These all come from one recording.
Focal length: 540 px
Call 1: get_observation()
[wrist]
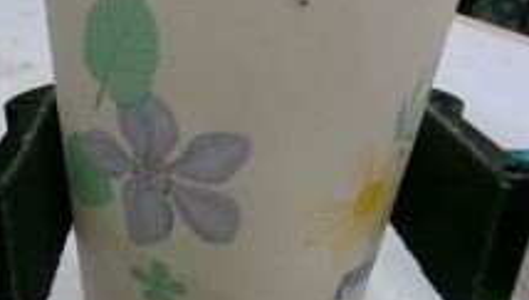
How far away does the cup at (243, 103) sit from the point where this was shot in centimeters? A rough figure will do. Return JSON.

{"answer_cm": 6}

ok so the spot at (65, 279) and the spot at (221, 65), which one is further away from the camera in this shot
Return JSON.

{"answer": "spot at (65, 279)"}

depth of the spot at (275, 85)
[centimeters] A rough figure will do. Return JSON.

{"answer_cm": 6}

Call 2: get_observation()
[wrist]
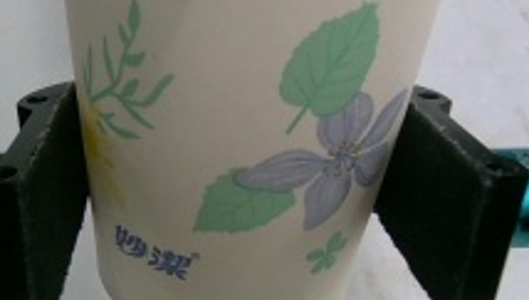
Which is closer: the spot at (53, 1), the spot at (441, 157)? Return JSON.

{"answer": "spot at (441, 157)"}

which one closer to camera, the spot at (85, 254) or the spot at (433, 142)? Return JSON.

{"answer": "spot at (433, 142)"}

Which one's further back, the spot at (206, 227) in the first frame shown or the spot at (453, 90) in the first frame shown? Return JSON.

{"answer": "spot at (453, 90) in the first frame shown"}

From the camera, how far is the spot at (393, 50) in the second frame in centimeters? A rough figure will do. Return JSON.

{"answer_cm": 8}

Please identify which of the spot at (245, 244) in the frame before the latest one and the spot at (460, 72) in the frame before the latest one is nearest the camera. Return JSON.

{"answer": "spot at (245, 244) in the frame before the latest one"}

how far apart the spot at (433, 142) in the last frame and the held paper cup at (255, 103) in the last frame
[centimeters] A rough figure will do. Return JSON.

{"answer_cm": 3}

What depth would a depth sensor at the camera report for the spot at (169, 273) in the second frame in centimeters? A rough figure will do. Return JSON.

{"answer_cm": 9}

